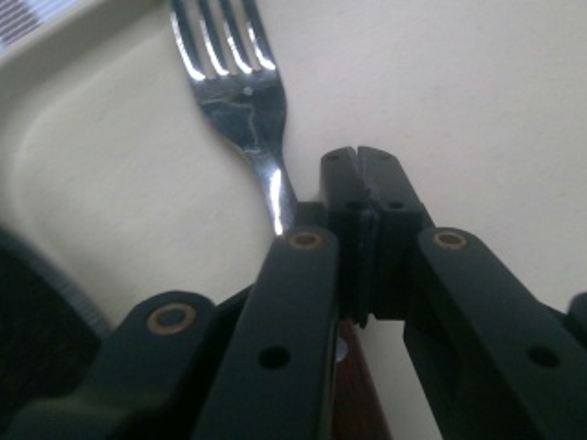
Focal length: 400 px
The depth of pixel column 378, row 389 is 10.2 centimeters.
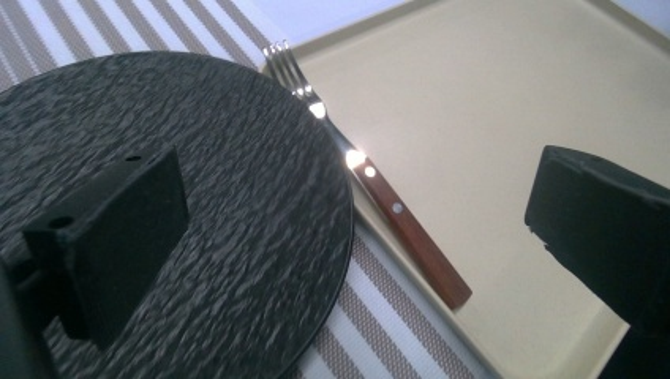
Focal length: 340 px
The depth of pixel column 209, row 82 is 21.2 centimeters.
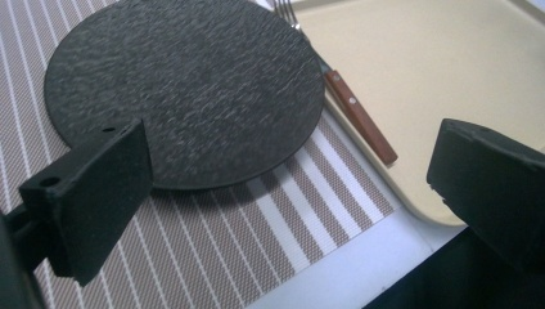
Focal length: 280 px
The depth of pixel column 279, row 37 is 25.8 centimeters.
